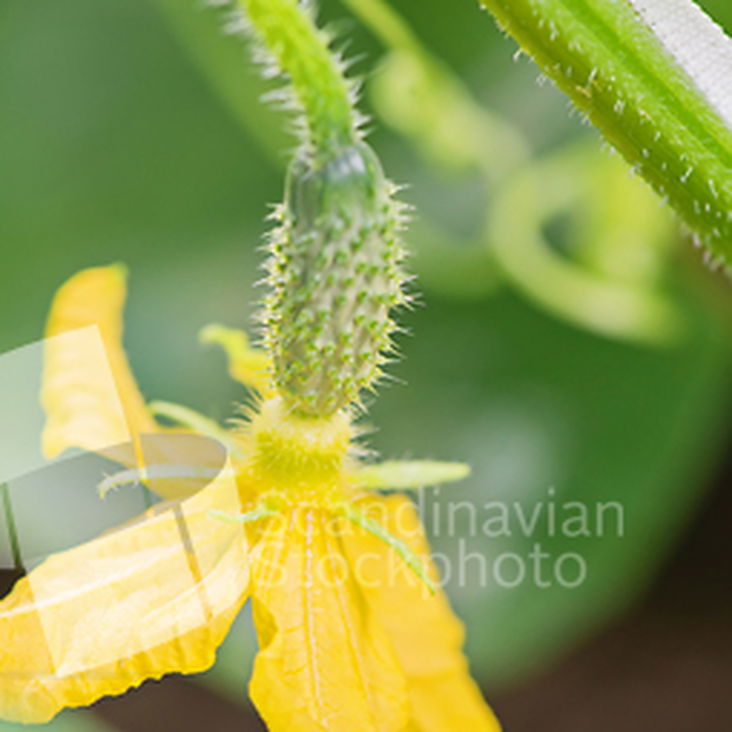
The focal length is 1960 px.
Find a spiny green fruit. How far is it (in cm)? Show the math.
Position in the image: (331, 279)
Edges: (320, 414), (351, 144)
Apparent span = √((351 − 320)² + (414 − 144)²) = 272 px
Actual span ≈ 2.0 cm
Depth = focal length × actual span / apparent span = 1960 × 2.0 / 272 = 14.4 cm
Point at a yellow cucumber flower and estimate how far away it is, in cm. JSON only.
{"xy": [233, 549], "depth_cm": 15.0}
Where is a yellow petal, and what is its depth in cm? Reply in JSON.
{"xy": [328, 684], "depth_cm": 14.2}
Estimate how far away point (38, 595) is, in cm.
14.6
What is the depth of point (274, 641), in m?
0.143
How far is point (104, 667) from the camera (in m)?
0.142
